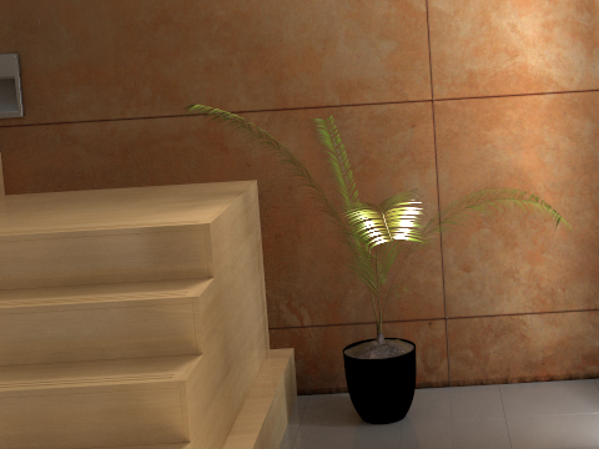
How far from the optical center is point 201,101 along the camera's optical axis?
4.59m

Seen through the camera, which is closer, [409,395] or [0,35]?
[409,395]

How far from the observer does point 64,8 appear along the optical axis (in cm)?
459

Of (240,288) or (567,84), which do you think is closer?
(240,288)

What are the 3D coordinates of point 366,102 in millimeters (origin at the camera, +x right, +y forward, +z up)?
(273, 4515, 498)

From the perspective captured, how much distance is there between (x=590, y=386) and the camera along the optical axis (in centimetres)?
453

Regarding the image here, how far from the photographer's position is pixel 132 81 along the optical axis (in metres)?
4.61

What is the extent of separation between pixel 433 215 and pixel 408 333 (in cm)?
51

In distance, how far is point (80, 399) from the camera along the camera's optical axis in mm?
3264

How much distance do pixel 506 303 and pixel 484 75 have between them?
958mm

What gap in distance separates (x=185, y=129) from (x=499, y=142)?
130cm

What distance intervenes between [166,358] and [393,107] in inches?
62.1

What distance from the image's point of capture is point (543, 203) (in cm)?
451

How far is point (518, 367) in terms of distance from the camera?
4.64m

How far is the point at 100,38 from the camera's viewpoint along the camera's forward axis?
4.59 metres

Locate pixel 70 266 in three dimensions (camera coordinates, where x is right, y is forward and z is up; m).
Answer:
(-0.74, 3.72, -0.13)

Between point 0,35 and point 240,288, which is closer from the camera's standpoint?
point 240,288

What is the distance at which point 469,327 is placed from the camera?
4.64m

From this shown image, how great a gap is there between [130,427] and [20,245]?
81 cm

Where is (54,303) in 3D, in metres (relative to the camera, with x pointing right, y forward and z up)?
(-0.74, 3.50, -0.24)

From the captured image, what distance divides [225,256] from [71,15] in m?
1.37
